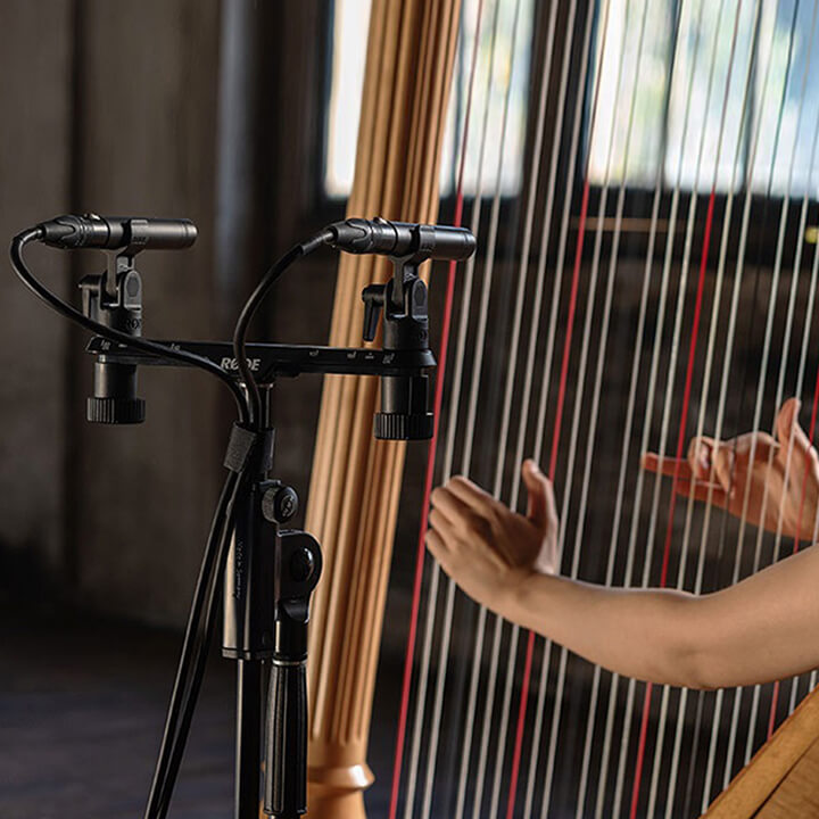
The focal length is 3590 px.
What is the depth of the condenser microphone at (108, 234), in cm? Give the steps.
Edge pixels: (41, 232), (197, 236)
True size across the line of sight ≈ 10.2 cm
Size in pixels = √((197 − 41)² + (236 − 232)²) = 156 px
Depth = focal length × true size / size in pixels = 3590 × 10.2 / 156 = 234.7 cm
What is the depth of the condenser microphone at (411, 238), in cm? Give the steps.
Edge pixels: (328, 231), (476, 248)
True size across the line of sight ≈ 9.6 cm
Size in pixels = √((476 − 328)² + (248 − 231)²) = 149 px
Depth = focal length × true size / size in pixels = 3590 × 9.6 / 149 = 231.3 cm
